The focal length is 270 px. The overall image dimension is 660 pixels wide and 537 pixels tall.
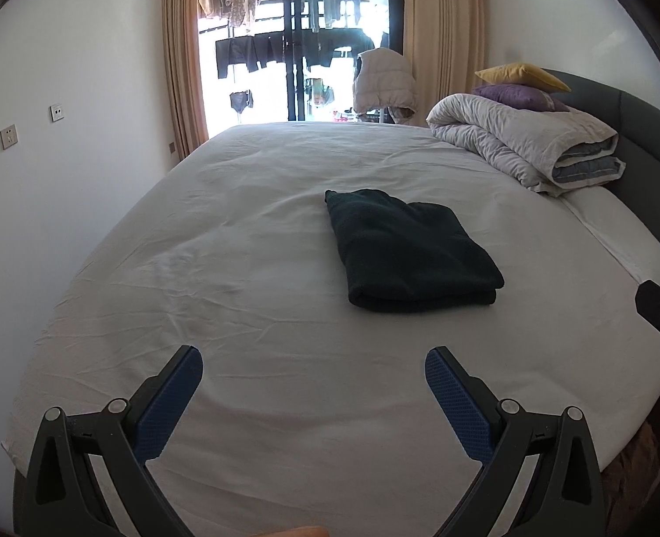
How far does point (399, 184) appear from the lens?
2.264ft

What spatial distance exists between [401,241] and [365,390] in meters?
0.255

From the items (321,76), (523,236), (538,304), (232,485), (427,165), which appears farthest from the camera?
(321,76)

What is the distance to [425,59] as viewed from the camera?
1793mm

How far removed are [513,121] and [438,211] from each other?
0.773 meters

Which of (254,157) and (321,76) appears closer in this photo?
(254,157)

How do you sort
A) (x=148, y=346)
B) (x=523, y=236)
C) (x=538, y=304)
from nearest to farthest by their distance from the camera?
1. (x=148, y=346)
2. (x=538, y=304)
3. (x=523, y=236)

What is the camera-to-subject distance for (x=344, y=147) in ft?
3.126

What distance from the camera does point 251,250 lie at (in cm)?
44.8

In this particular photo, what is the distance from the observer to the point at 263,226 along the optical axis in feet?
1.660

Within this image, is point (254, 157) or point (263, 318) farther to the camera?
point (254, 157)

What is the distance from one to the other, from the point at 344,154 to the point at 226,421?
867 millimetres

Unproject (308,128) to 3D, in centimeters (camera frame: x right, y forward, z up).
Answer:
(-9.6, 121.5, 68.3)

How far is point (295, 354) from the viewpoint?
0.299 m

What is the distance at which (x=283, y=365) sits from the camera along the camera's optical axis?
0.939 ft

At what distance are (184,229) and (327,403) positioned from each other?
1.455 ft

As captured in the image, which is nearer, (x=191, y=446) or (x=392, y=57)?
(x=191, y=446)

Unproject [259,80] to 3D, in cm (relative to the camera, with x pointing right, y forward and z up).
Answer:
(-82.4, 269.5, 230.9)

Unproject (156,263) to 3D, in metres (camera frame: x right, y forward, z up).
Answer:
(-0.308, 0.414, 0.010)

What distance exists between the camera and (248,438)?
0.713 feet

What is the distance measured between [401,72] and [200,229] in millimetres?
2224

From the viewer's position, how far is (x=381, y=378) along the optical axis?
278mm

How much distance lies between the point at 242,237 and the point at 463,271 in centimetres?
38.6
